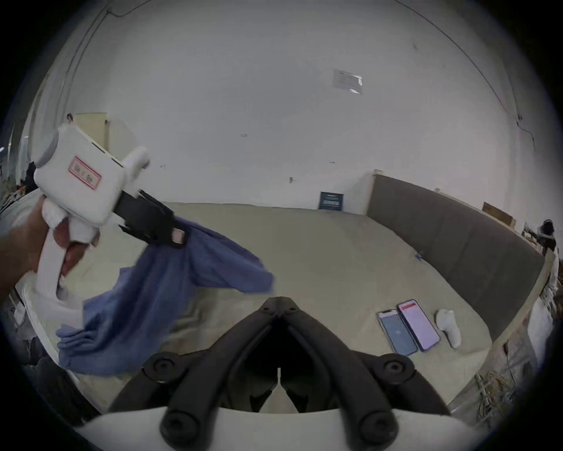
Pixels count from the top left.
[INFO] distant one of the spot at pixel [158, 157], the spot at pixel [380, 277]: The spot at pixel [158, 157].
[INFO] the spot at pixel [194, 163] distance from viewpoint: 1.016 meters.
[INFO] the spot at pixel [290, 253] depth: 0.586 meters.
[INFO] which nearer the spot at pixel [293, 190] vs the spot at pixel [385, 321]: The spot at pixel [385, 321].
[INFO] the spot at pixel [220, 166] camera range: 1.039 meters.
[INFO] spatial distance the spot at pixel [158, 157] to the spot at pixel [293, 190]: 1.064 meters.
